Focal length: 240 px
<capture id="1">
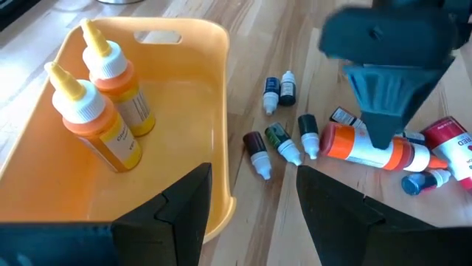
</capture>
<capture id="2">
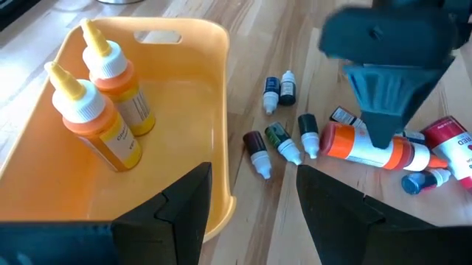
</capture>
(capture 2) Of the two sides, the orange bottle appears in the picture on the left.
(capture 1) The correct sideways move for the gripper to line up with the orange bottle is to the left.
